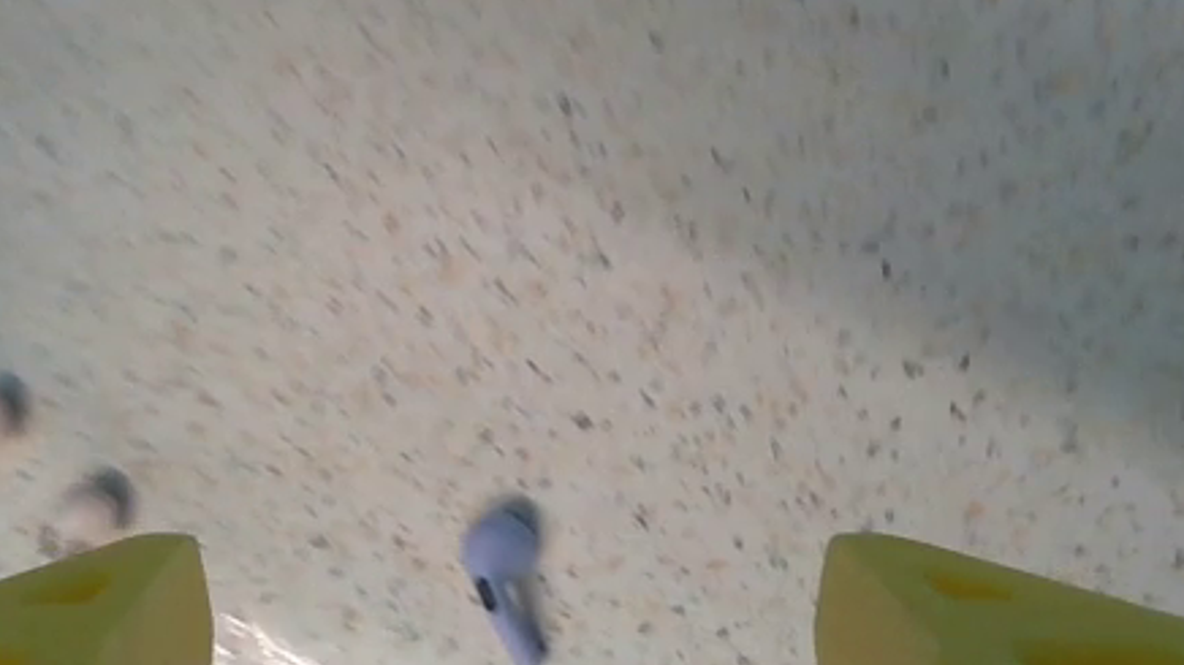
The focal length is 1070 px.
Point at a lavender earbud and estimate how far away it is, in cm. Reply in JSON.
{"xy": [501, 549], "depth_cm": 22.9}
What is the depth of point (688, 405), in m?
0.23
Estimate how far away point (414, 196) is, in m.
0.26
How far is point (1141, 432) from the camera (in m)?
0.20
